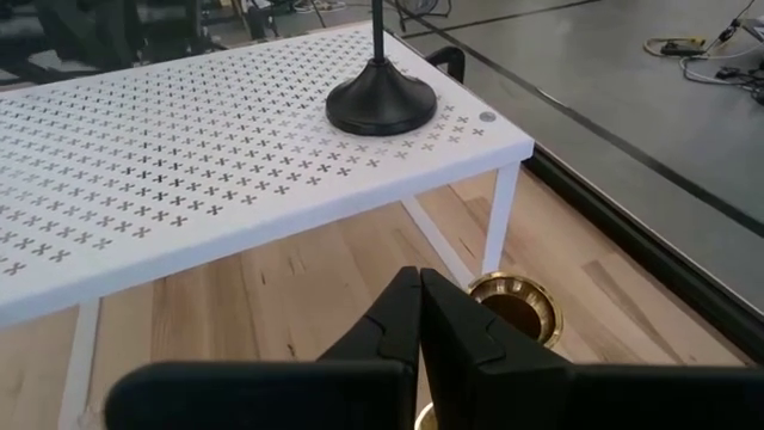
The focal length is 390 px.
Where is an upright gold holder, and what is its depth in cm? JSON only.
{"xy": [516, 303], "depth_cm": 13.9}
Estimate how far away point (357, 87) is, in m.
0.221
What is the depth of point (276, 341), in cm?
29.7
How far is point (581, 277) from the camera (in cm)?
32.9
